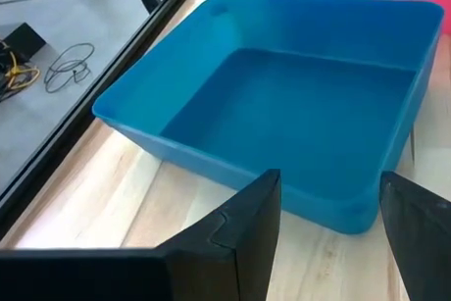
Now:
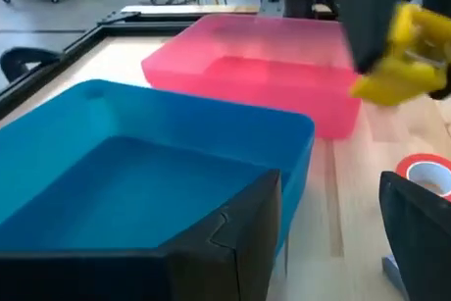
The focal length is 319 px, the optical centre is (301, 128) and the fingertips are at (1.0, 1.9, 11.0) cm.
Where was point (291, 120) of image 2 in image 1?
[417, 10]
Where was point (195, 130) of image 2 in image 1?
[314, 34]
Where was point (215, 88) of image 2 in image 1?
out of view
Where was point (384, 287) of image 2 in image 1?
out of view
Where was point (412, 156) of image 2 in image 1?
out of view
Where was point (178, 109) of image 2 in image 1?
[297, 13]
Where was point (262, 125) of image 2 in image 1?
[384, 20]
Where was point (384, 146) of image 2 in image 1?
out of view
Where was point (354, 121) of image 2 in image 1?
out of view
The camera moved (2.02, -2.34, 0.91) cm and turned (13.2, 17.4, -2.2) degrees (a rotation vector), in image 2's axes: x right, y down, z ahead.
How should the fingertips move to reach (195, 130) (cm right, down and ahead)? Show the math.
Match in image 1: (314, 34)
Lens distortion: small
Corrected for the turn = (314, 34) rotated by (-13.2, -17.4, 2.2) degrees = (218, 108)
Parallax in x = 218 − 195 = 23 px
Pixels from centre = 218 − 301 = -83 px
Depth = (focal length × move right − pixels from centre × move ahead) / parallax = (319 × 2.02 − (-83) × 0.91) / 23 = (644.38 − (-75.53)) / 23 = 719.91 / 23 = 31.3 cm
Right of the camera = (x − centre x) × depth / focal length = (195 − 301) × 31.3 / 319 = -10.4 cm
Down from the camera = (y − centre y) × depth / focal length = (130 − 128) × 31.3 / 319 = 0.2 cm
From the fingertips = (right, down, depth) − fingertips = (-10.4, 0.2, 31.3) − (1.0, 1.9, 11.0) = (-11.4, -1.7, 20.3) cm
Would the fingertips close on that exact spot? no
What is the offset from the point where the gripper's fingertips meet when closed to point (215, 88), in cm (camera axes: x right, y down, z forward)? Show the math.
Match in image 1: out of view, so can't triangulate
Depth by eye ≈ 34.0 cm
Right of the camera = (x − centre x) × depth / focal length = (215 − 301) × 34.0 / 319 = -9.2 cm
Down from the camera = (y − centre y) × depth / focal length = (88 − 128) × 34.0 / 319 = -4.3 cm
From the fingertips = (right, down, depth) − fingertips = (-9.2, -4.3, 34.0) − (1.0, 1.9, 11.0) = (-10.2, -6.2, 23.0) cm
Would the fingertips close on that exact spot? no
